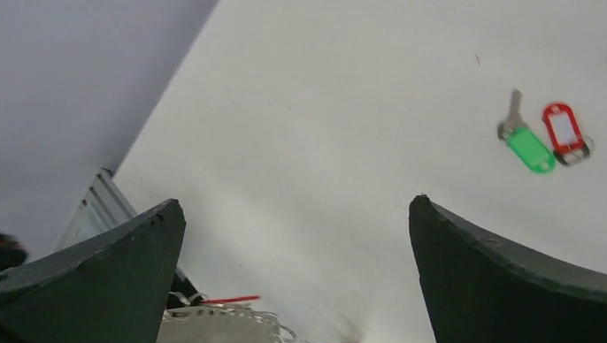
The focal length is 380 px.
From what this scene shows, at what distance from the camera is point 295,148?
0.49 metres

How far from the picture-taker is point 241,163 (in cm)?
53.3

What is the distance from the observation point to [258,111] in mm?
545

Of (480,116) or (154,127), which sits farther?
(154,127)

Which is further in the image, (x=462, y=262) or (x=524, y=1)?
(x=524, y=1)

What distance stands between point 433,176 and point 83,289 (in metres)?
0.35

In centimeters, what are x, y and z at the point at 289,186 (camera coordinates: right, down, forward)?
(-1.8, 1.9, 47.7)

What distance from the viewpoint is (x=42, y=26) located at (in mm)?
561

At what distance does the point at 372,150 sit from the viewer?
0.43 m

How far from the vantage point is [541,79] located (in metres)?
0.36

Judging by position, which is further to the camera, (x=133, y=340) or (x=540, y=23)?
(x=540, y=23)

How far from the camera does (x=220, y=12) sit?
675 mm

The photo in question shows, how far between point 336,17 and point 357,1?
0.04m

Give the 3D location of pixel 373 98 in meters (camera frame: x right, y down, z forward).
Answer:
(0.082, -0.086, 0.448)

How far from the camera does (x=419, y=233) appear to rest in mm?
136

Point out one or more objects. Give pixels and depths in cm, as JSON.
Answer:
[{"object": "white table", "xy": [382, 50], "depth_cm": 46.1}]

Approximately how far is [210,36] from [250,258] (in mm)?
410

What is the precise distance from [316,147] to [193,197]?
0.21m
